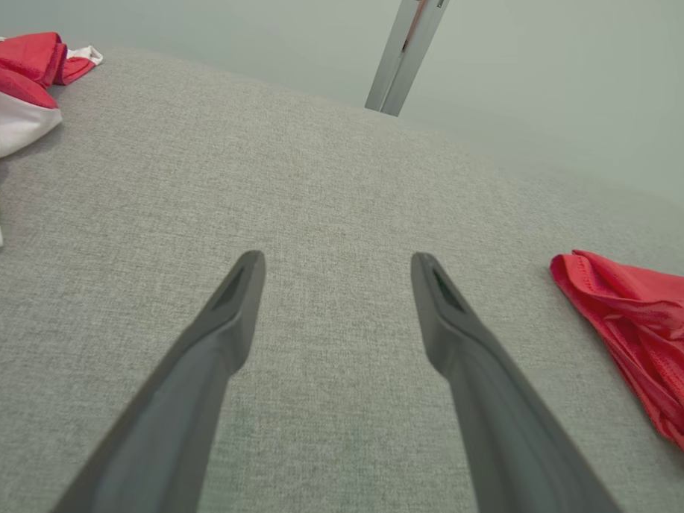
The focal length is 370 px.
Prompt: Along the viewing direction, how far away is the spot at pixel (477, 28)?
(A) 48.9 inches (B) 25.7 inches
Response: (B) 25.7 inches

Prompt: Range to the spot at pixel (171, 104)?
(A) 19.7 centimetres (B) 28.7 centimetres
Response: (B) 28.7 centimetres

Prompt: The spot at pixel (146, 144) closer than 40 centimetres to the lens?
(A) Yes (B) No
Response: (A) Yes

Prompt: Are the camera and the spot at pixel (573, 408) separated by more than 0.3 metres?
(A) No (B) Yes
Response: (A) No

